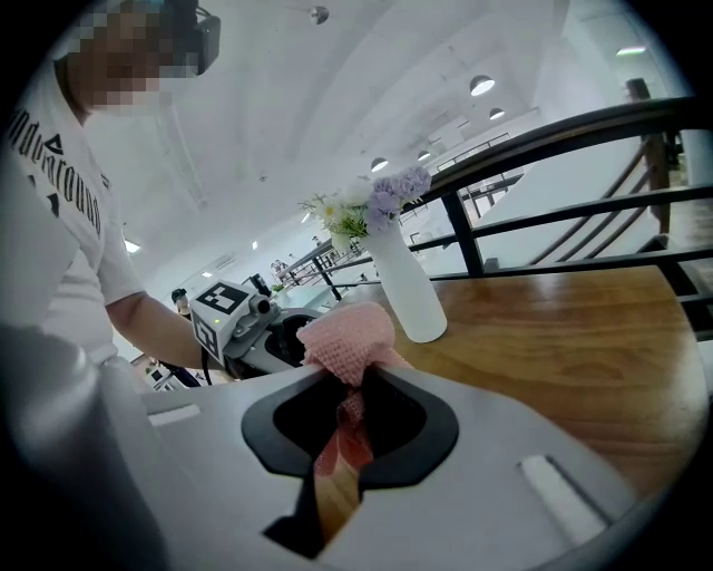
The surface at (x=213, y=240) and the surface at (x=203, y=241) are 0.25 m apart.
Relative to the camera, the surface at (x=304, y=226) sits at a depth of 5.57 m.
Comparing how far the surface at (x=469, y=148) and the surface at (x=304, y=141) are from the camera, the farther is the surface at (x=469, y=148).
